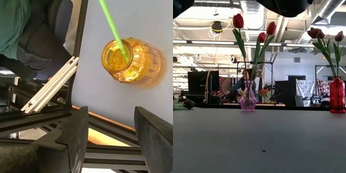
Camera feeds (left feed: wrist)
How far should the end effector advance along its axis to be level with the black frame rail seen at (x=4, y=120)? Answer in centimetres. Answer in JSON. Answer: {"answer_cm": 9}
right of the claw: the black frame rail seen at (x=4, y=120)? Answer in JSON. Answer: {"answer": false}
